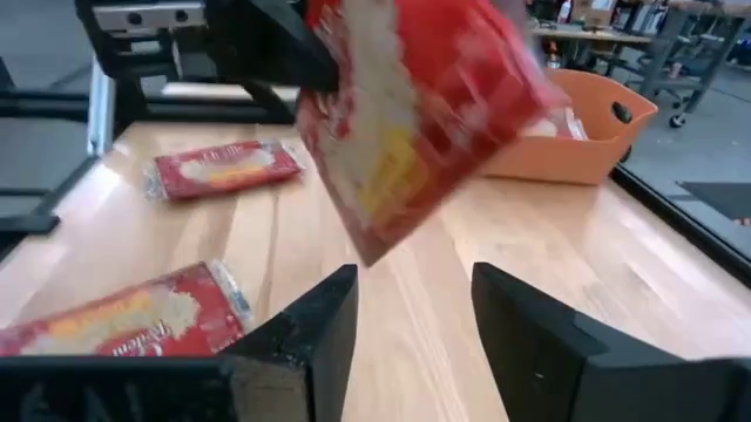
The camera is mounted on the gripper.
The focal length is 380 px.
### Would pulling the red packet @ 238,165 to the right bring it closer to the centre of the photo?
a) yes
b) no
a

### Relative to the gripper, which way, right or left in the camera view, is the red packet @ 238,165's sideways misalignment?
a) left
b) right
a

